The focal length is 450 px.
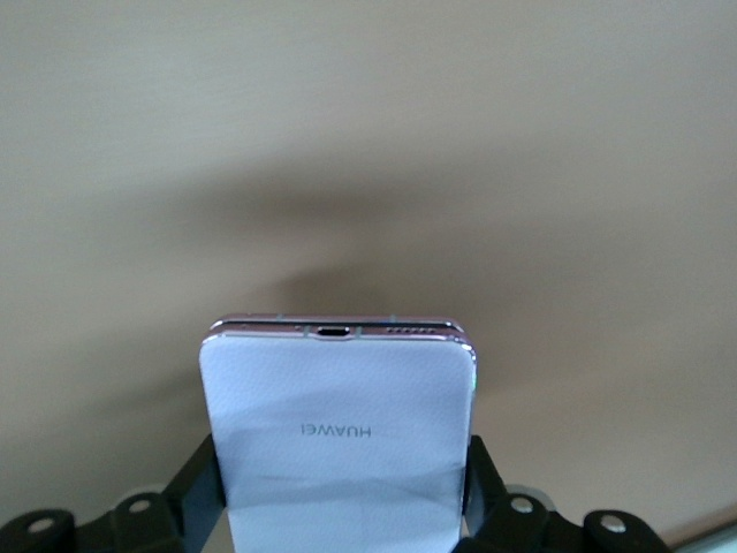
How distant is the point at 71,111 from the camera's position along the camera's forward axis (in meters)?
0.16

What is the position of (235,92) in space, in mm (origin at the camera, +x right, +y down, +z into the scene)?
(-53, -73, 172)

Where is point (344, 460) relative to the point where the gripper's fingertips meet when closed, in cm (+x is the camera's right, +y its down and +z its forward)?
(0.3, -1.1, -3.7)

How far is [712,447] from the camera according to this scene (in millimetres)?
284

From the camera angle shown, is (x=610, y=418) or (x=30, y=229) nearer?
(x=30, y=229)

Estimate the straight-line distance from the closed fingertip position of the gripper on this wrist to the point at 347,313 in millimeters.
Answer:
64

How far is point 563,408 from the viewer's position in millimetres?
249

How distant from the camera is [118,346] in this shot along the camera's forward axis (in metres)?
0.19

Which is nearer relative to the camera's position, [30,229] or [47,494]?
[30,229]

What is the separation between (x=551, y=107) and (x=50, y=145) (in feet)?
0.68

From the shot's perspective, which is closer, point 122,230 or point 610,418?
point 122,230

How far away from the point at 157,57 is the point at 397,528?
0.601 feet

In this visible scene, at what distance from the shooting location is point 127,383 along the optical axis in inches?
7.64

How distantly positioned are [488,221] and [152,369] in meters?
0.17

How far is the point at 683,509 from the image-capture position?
294 millimetres

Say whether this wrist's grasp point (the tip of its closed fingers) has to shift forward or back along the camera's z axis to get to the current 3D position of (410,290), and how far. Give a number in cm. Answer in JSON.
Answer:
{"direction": "forward", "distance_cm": 4.6}

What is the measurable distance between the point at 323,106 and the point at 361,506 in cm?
14.7

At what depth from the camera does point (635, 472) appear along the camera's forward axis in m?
0.28

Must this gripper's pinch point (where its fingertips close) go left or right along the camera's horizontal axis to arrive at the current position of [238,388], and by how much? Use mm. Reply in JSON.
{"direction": "left", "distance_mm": 25}

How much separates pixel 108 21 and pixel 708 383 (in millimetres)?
352

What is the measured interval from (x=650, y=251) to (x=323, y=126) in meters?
0.18

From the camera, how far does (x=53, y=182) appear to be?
167mm

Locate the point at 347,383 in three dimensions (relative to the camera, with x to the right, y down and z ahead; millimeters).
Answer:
(-7, 27, 117)

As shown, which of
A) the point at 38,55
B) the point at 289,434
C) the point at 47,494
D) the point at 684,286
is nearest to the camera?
the point at 289,434

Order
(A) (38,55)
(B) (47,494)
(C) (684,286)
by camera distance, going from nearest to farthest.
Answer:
(A) (38,55) < (B) (47,494) < (C) (684,286)

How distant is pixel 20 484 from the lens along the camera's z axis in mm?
196

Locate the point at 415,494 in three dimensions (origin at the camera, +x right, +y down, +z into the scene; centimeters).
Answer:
(1.3, 6.3, 13.2)
